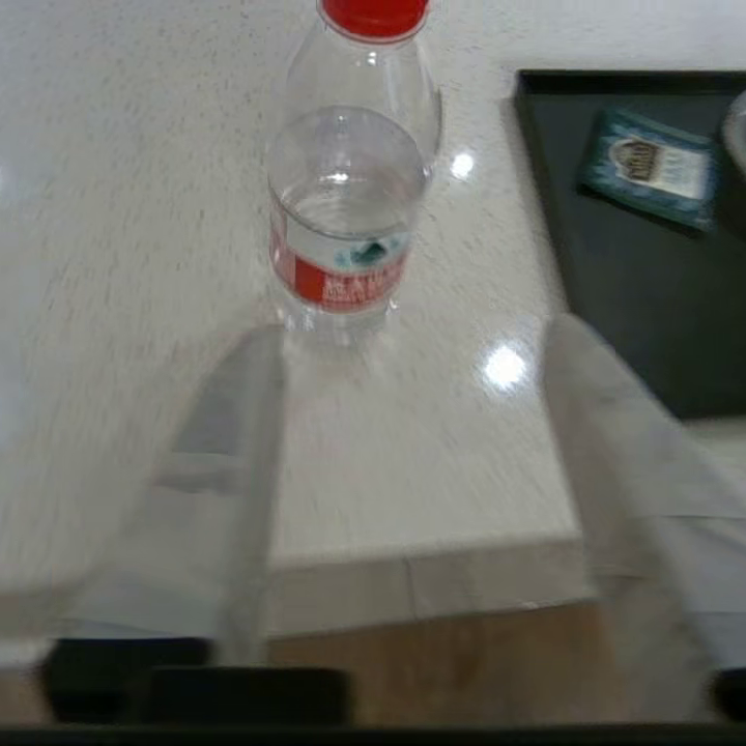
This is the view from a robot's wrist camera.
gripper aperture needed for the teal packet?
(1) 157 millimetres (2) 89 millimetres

(2)

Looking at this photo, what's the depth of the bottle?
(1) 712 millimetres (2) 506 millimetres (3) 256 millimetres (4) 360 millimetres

(3)

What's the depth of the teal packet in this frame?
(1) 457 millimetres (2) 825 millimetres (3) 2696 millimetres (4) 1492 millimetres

(1)

